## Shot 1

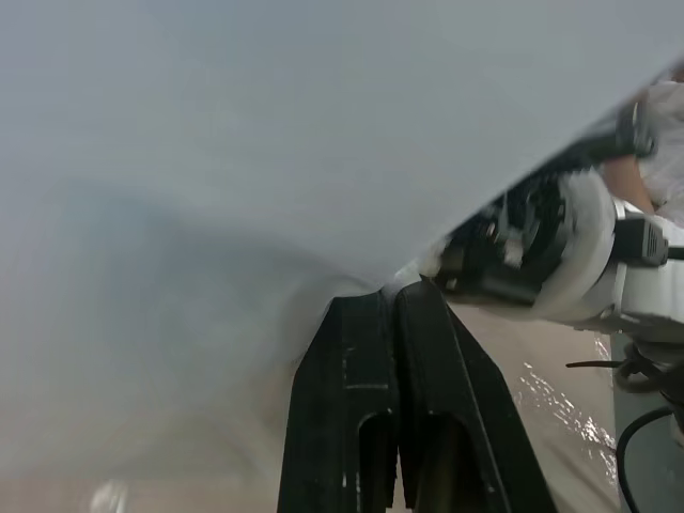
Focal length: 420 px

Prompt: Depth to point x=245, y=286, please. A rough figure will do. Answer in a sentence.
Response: Point x=245, y=286 sits about 8 cm away.

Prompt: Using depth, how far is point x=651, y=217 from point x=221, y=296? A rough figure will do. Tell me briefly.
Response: Straight line: 17 cm.

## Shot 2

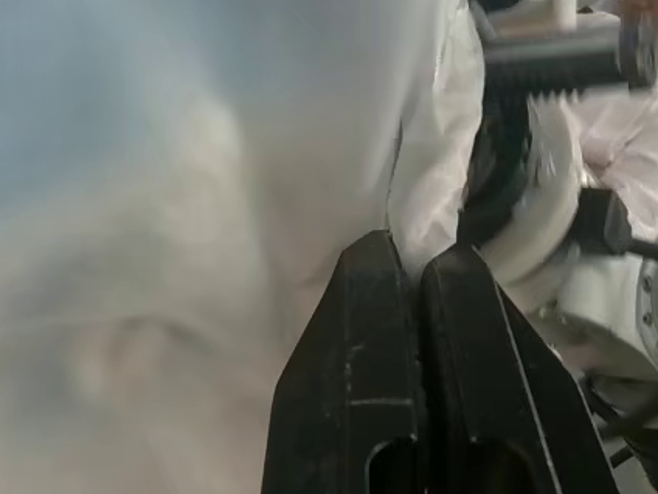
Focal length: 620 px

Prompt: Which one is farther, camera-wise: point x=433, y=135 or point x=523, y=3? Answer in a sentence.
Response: Point x=523, y=3 is farther.

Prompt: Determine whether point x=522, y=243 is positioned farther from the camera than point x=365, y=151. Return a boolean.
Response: true

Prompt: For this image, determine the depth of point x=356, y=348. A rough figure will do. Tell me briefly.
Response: 7 cm, roughly.

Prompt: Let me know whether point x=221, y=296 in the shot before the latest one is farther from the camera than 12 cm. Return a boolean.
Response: false

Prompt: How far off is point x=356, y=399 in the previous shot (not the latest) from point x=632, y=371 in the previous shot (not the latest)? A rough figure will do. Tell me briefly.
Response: 23 cm

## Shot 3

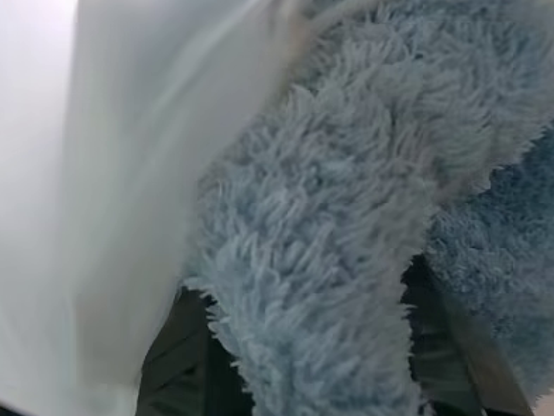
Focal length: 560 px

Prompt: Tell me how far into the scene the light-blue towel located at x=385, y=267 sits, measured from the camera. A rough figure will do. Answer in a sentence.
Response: The light-blue towel located at x=385, y=267 sits about 6 cm away.

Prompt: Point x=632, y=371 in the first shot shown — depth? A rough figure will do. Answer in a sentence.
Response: It's roughly 23 cm from the lens.

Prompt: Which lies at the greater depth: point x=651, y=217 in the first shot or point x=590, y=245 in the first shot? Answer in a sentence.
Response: Point x=651, y=217 in the first shot is more distant.

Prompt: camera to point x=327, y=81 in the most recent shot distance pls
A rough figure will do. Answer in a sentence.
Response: It's roughly 6 cm from the lens.

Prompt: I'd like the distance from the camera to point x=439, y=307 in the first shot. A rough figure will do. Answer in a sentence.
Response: Its depth is about 7 cm.

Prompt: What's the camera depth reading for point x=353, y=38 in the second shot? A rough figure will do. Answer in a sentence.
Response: Its depth is about 8 cm.

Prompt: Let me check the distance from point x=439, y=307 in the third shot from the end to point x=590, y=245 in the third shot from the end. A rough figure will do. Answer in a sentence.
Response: They're about 10 cm apart.

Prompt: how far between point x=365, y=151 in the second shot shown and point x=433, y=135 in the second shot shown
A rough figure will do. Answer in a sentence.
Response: My estimate is 1 cm.

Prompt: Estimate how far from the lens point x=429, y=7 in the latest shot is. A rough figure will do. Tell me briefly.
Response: 7 cm, roughly.

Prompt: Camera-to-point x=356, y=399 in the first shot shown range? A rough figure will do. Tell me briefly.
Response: Close to 6 cm.

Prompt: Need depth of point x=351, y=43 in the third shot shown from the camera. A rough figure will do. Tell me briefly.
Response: Depth: 6 cm.

